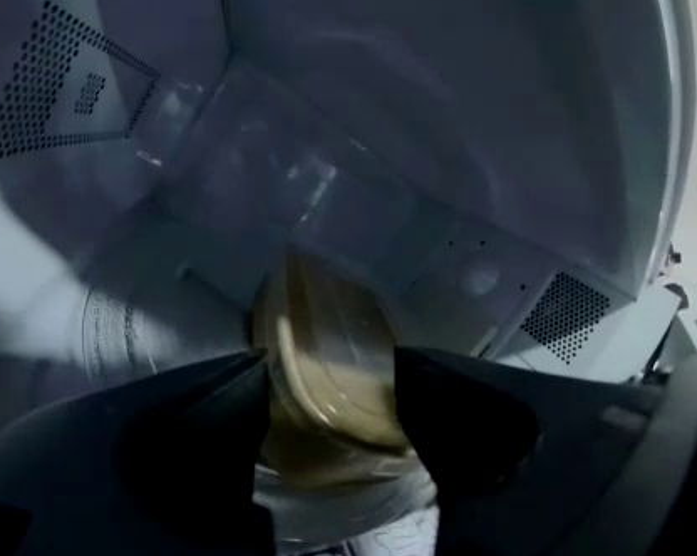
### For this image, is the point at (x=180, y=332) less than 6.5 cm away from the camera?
no

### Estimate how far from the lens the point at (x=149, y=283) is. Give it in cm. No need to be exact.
13

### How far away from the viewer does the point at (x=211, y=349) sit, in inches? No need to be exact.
5

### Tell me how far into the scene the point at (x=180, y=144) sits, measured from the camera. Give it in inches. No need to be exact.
7

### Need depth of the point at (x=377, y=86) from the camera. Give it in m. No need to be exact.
0.15

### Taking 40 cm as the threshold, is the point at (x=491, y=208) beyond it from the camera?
no

